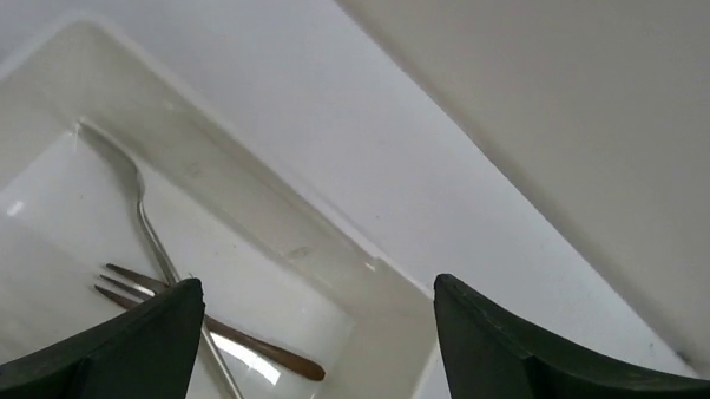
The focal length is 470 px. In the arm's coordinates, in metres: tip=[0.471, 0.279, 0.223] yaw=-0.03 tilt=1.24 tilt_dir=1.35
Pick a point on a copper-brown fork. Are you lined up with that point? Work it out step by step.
Copper-brown fork: pixel (142, 287)
Going straight down, the gripper lands at: (193, 333)
Offset right in the picture ≈ -0.034 m
Offset up in the picture ≈ 0.027 m
Picture right, in the arm's axes = (cos(yaw), sin(yaw)) = (cos(-0.03), sin(-0.03)) = (1.000, -0.030)
Picture up, in the arm's axes = (-sin(yaw), cos(yaw)) = (0.030, 1.000)
Move = offset right * picture right + offset up * picture up = -0.034 * (1.000, -0.030) + 0.027 * (0.030, 1.000) = (-0.033, 0.028) m
Goal = tip + move = (0.471, 0.279) + (-0.033, 0.028) = (0.438, 0.307) m
Distance to move = sqrt((-0.033)^2 + 0.028^2) = 0.043 m
Lined up (within 0.02 m)? 0.043 >= 0.02, so no
